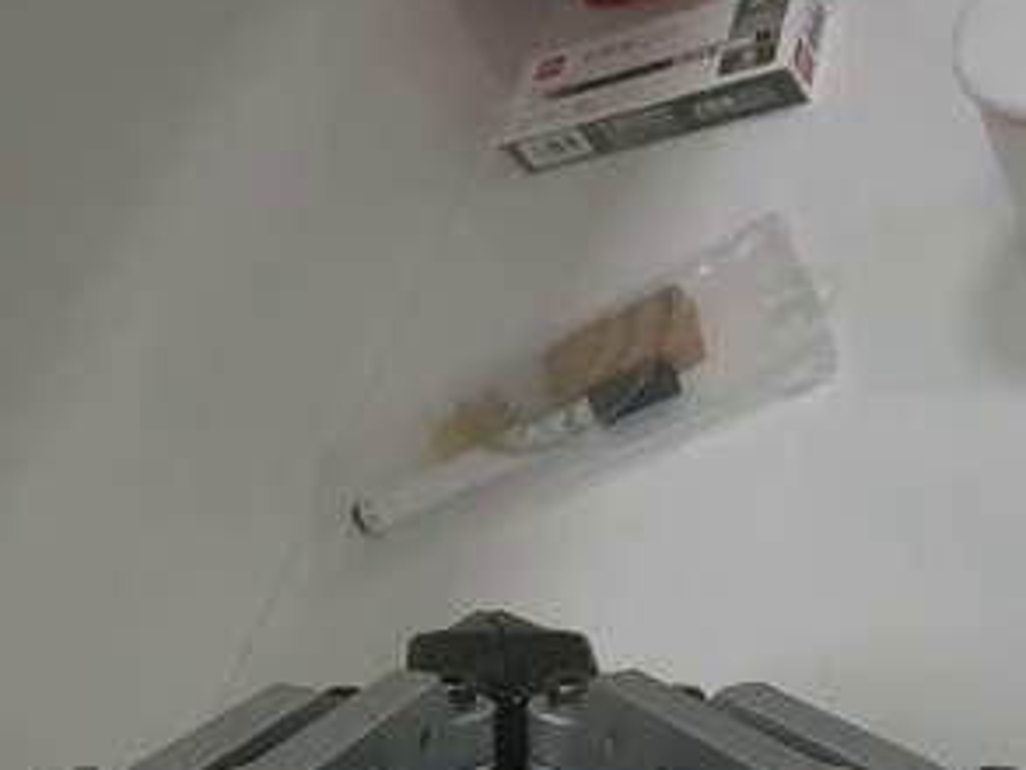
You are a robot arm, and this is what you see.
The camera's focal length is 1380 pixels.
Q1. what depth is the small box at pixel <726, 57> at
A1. 22.9 inches

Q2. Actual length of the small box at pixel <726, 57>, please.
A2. 5.8 inches

